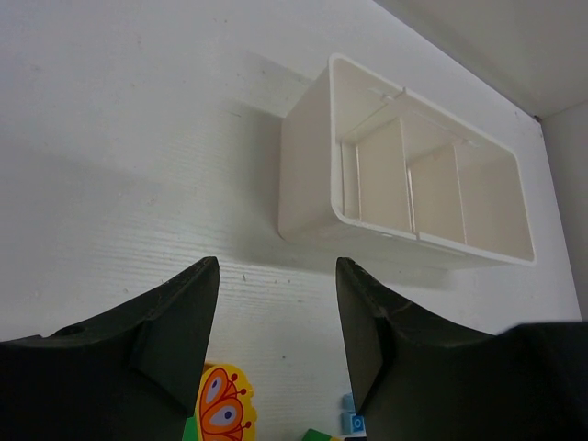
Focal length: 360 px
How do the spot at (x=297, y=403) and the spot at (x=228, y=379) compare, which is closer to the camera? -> The spot at (x=228, y=379)
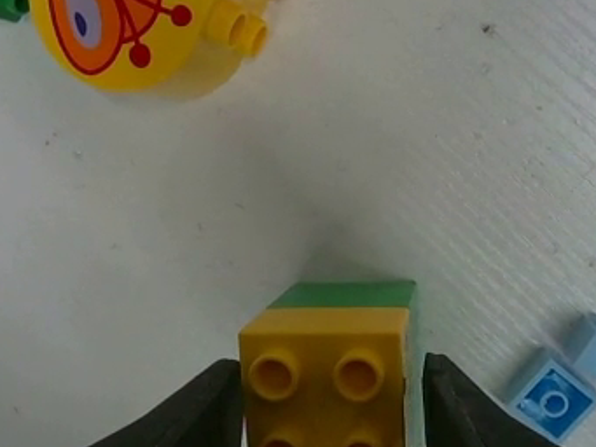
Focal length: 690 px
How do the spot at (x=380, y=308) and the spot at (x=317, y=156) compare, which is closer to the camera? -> The spot at (x=380, y=308)
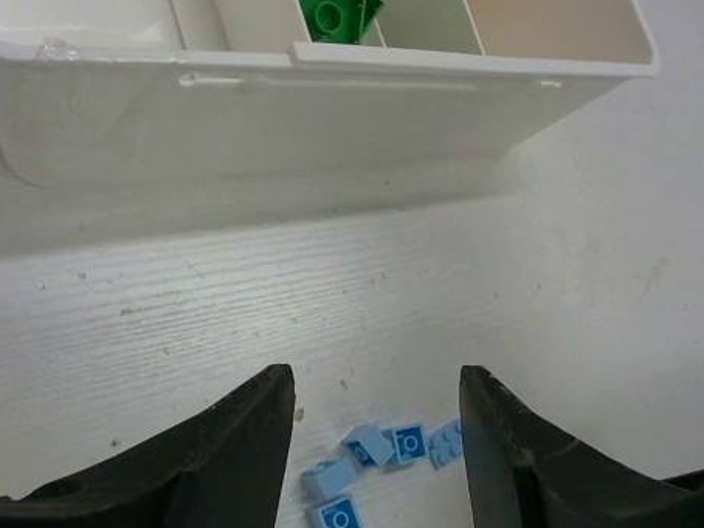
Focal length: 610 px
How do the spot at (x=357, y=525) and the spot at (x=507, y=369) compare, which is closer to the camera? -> The spot at (x=357, y=525)
